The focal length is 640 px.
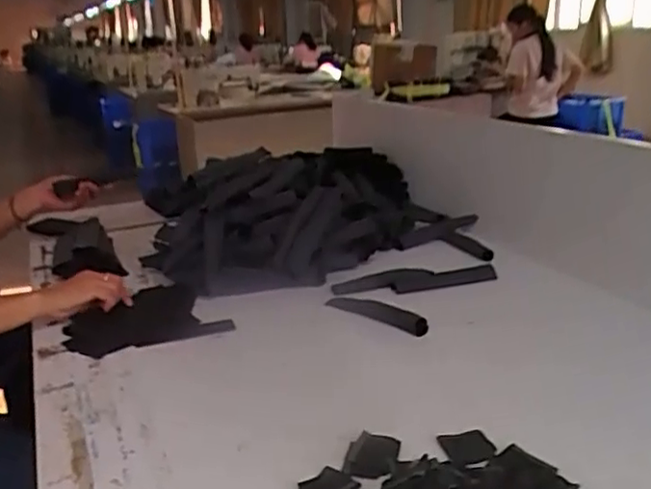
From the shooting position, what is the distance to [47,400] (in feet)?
2.753

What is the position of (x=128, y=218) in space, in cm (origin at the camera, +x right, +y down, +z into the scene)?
(-53.5, -7.2, 173.4)

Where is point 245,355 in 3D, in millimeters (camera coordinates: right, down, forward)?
(-124, 172, 985)

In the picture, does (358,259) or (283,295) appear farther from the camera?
(358,259)

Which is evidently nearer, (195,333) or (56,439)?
(56,439)

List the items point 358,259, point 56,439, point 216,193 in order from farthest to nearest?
point 358,259
point 216,193
point 56,439

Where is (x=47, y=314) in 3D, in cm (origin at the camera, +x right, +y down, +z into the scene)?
(-44.5, 11.2, 102.3)

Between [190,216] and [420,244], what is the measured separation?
0.491m

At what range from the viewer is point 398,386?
0.952m

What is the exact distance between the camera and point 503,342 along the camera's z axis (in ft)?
3.593

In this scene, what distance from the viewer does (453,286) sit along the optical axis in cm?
116.0

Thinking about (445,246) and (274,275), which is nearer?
(274,275)

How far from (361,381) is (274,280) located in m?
0.303

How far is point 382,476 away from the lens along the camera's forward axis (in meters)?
0.643

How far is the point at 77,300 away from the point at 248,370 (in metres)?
0.303

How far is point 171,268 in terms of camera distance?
1.217 metres

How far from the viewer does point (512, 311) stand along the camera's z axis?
3.746 feet

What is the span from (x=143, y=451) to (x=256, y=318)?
346 millimetres

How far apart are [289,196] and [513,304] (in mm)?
458

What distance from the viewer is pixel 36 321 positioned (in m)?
1.039

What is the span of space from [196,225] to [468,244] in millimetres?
566

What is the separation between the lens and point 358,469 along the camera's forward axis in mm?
652

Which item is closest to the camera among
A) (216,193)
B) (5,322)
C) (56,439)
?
(56,439)
